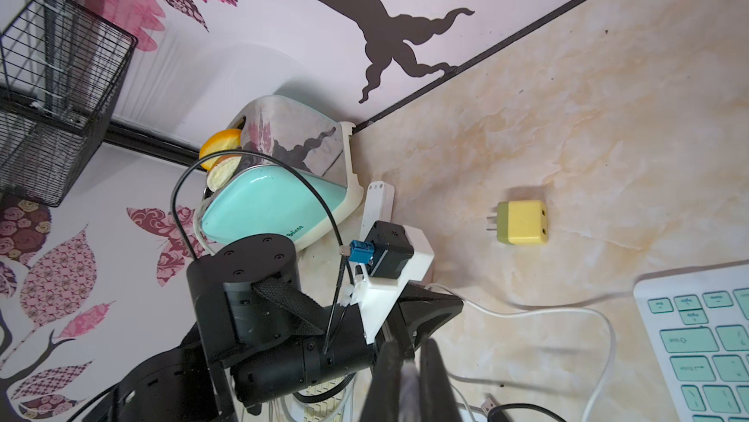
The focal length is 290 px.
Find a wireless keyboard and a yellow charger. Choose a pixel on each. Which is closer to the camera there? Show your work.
Wireless keyboard: at (735, 323), depth ≈ 20.8 cm
Yellow charger: at (522, 216), depth ≈ 30.4 cm
Compare the depths: 20.8 < 30.4
Closer: wireless keyboard
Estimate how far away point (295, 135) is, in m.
0.461
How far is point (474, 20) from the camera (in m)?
0.412
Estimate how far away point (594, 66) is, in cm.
32.2
